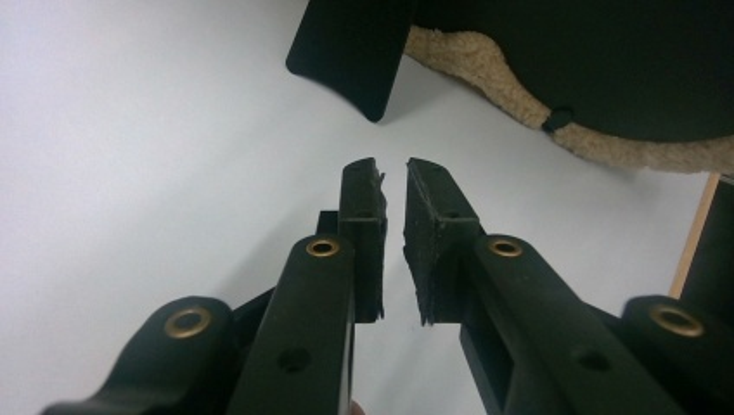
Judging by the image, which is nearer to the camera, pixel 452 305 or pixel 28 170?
pixel 452 305

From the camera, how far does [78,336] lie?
115mm

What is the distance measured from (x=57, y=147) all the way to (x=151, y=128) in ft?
0.107

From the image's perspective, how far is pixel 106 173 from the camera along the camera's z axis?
13.9 cm

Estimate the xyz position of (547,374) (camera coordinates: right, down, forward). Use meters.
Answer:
(0.024, 0.022, 0.049)

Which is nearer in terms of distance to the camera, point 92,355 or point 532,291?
point 532,291

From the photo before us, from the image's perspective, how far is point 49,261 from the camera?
12.2cm

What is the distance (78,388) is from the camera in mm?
110

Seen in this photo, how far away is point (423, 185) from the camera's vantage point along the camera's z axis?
95mm

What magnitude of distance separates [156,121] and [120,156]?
20 mm

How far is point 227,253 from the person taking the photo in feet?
0.438

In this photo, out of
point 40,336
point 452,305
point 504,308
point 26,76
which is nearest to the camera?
point 504,308

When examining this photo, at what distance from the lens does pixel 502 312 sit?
0.062 metres

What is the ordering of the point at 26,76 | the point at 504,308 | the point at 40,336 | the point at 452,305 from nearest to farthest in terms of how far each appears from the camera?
the point at 504,308, the point at 452,305, the point at 40,336, the point at 26,76

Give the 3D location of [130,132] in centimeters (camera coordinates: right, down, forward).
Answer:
(-9.3, -3.0, 14.8)

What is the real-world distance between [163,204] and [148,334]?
9.2cm

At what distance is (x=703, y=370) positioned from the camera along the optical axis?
0.051 meters

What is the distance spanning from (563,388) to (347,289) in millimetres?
36

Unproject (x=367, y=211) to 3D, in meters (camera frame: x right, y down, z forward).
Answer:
(0.001, 0.001, 0.084)

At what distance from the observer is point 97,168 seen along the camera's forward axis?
13.9 cm

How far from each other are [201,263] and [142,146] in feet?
0.181
